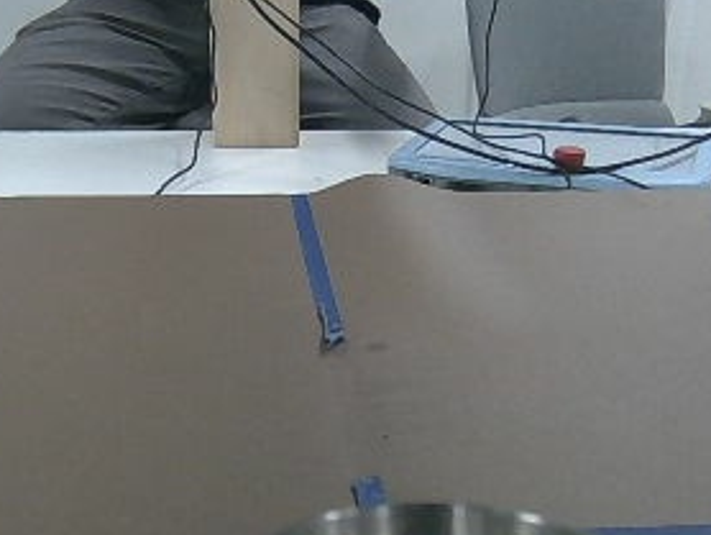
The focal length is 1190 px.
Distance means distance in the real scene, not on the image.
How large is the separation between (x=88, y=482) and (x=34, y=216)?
1.049 feet

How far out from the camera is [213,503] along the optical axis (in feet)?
1.201

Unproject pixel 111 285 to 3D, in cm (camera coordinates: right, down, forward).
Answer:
(-11.5, 0.9, 56.0)

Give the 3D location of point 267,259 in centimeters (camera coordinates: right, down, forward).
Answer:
(-4.5, -0.4, 60.2)

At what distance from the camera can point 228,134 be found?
1310 millimetres

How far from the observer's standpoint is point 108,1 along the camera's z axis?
5.254 feet

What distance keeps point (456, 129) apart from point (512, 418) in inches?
34.28

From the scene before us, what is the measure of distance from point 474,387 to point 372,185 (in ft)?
0.929

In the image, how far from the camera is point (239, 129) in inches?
51.50

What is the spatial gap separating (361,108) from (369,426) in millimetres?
1123

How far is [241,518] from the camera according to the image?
358 mm

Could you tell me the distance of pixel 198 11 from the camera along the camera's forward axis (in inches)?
64.32

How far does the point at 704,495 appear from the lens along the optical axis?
1.234 feet

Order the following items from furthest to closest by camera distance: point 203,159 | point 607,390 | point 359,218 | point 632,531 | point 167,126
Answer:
point 167,126, point 203,159, point 359,218, point 607,390, point 632,531

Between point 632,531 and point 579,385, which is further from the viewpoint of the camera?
point 579,385

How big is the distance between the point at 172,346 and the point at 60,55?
109.3 cm

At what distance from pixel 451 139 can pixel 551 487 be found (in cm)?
87.5

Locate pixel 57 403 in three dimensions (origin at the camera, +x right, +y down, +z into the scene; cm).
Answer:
(-11.0, 5.0, 43.4)

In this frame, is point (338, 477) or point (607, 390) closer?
point (338, 477)

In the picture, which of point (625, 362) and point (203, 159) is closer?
point (625, 362)

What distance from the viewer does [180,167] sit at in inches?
48.15

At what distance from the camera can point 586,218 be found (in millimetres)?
684

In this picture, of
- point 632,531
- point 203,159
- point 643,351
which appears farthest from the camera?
point 203,159
